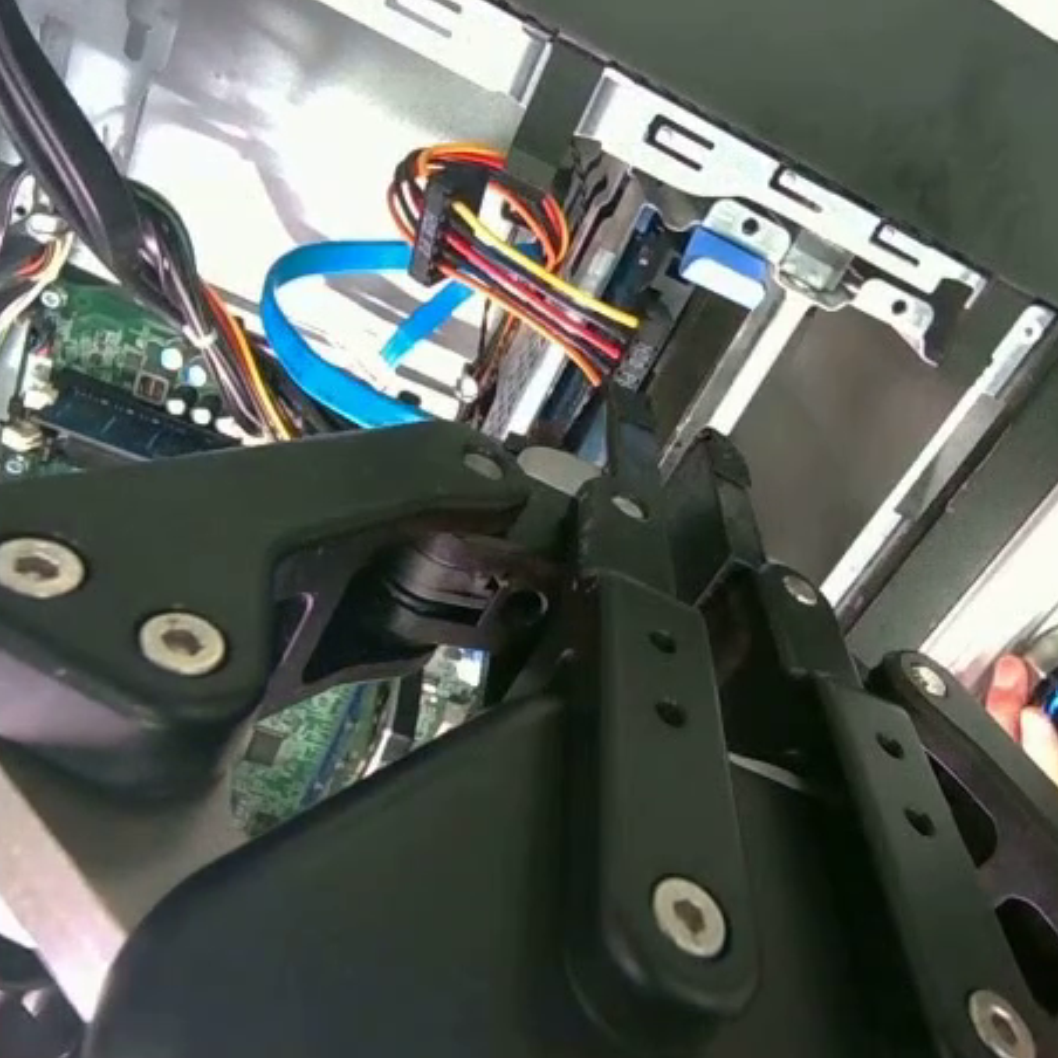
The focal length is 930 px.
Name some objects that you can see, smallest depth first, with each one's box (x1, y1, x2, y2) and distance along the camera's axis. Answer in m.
- multicolored power cable: [389, 143, 639, 384], 0.190 m
- green circuit board: [47, 281, 218, 405], 0.328 m
- green circuit board: [232, 686, 353, 833], 0.434 m

